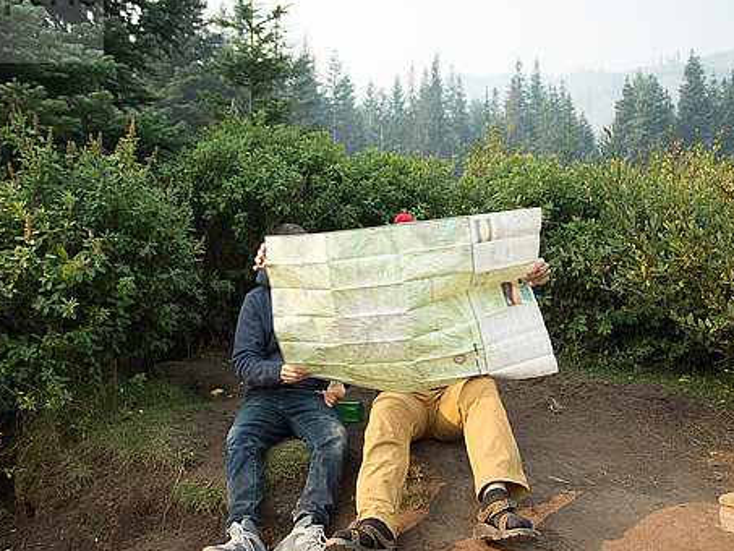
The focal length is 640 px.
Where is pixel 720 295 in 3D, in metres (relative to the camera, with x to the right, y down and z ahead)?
(2.58, 0.15, 4.79)

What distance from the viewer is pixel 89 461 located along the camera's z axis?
4244 mm

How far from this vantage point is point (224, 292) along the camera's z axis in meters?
6.30

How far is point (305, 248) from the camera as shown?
132 inches

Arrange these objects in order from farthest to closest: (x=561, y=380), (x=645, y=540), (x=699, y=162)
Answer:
(x=699, y=162)
(x=561, y=380)
(x=645, y=540)

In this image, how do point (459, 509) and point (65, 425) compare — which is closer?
point (459, 509)

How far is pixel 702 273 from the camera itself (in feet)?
16.6

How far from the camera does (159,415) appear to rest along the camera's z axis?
4.62 m

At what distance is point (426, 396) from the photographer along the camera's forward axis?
3.90 metres

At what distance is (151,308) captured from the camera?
4871mm

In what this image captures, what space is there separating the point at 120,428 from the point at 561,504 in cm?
291

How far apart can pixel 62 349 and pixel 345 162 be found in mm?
3507

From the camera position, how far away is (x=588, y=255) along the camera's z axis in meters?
6.16

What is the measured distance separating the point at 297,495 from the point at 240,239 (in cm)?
303

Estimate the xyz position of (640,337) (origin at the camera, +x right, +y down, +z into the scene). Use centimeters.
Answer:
(278, 63, 664)

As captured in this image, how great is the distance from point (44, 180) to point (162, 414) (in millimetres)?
1886

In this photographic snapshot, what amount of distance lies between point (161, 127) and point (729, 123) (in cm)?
6198

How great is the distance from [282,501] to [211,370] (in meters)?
2.28

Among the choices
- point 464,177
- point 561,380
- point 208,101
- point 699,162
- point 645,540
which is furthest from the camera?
point 208,101

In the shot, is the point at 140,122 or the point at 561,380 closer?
the point at 561,380

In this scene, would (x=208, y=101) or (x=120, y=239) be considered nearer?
(x=120, y=239)

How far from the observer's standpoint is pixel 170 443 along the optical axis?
13.9ft

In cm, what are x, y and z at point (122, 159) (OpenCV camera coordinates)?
(-190, -90, 489)
